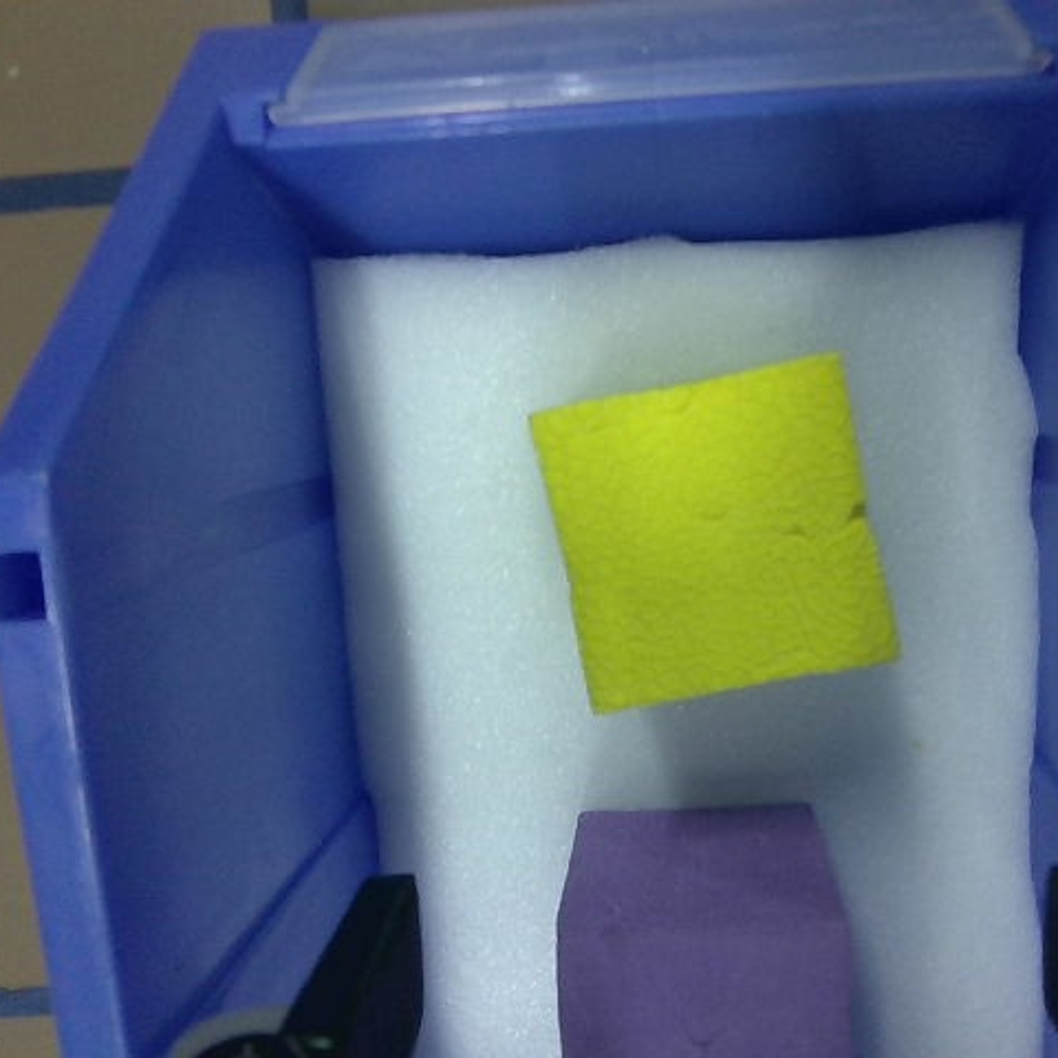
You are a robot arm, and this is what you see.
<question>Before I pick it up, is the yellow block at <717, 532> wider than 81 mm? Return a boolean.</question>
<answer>False</answer>
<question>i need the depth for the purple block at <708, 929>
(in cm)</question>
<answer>~20.2 cm</answer>
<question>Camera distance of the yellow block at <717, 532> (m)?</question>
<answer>~0.188 m</answer>
